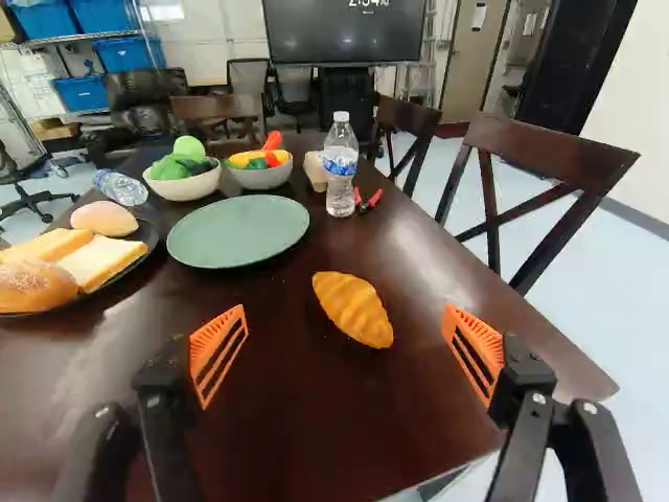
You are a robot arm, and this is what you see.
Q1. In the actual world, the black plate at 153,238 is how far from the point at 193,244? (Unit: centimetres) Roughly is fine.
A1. About 9 cm

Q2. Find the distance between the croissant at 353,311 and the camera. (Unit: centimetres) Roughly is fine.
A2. About 29 cm

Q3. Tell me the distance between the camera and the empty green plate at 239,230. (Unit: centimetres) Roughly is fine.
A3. About 49 cm

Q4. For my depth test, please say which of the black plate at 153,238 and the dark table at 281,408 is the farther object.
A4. The black plate

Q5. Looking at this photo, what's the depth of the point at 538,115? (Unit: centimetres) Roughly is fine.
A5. About 247 cm

